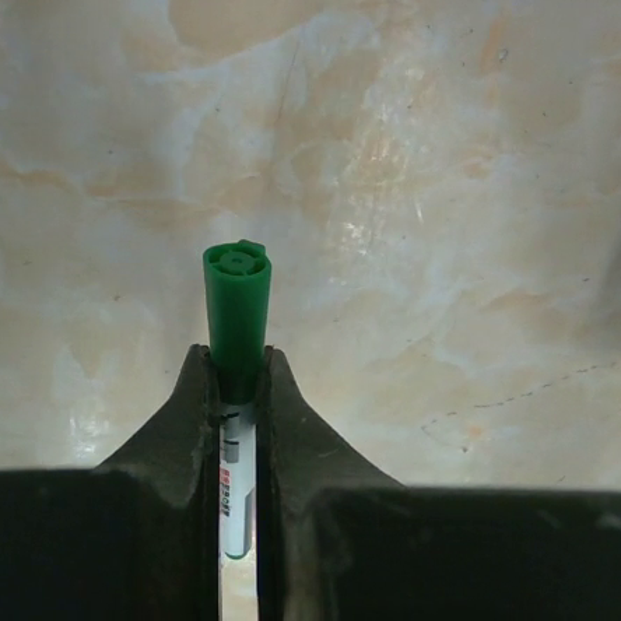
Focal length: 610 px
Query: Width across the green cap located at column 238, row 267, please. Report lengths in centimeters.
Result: From the image, the width of the green cap located at column 238, row 267 is estimated at 1.2cm.
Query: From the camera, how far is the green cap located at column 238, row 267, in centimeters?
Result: In camera coordinates, the green cap located at column 238, row 267 has a depth of 11.9cm.
